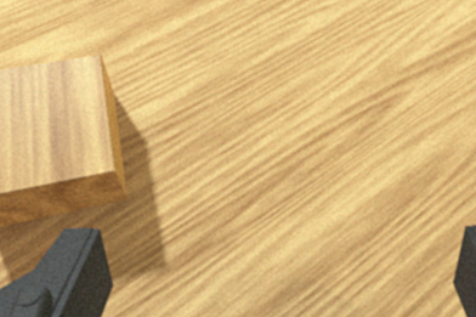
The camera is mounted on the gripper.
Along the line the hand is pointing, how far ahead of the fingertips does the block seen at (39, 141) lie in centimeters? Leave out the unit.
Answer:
3.1
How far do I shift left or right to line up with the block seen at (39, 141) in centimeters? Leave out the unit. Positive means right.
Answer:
-7.7
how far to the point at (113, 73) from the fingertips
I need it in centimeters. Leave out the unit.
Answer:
11.0
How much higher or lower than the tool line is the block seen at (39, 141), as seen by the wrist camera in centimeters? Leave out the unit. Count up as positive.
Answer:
1.7
